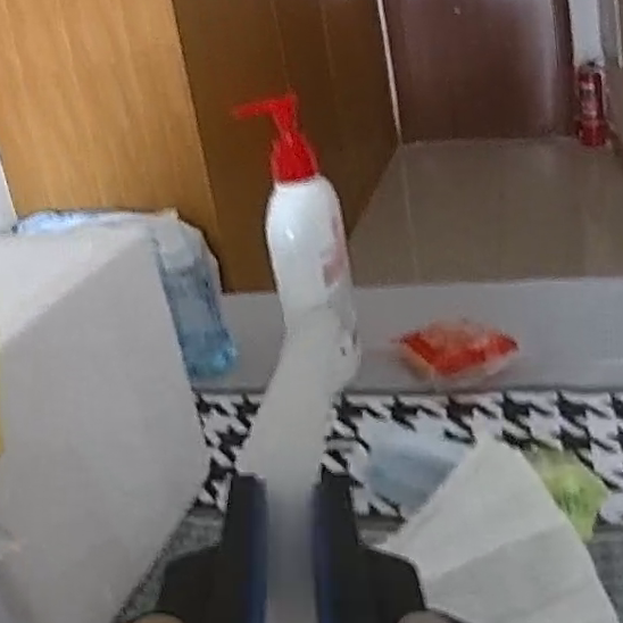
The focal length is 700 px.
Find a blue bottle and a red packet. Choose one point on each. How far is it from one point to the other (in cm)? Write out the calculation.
Blue bottle: pixel (196, 306), depth ≈ 50.8 cm
Red packet: pixel (457, 349), depth ≈ 45.2 cm
Gap in the image plane ≈ 18.2 cm
Depth gap = 50.8 − 45.2 = 5.6 cm
Straight-line distance = √(gap in the image plane² + depth gap²) = √(18.2² + 5.6²) = 19.0 cm
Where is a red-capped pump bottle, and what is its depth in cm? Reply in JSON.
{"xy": [304, 238], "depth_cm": 42.2}
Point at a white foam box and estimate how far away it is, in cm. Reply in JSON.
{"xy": [82, 407], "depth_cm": 30.3}
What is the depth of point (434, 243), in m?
2.586
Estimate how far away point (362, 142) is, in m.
3.020
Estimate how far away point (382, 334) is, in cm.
53.2
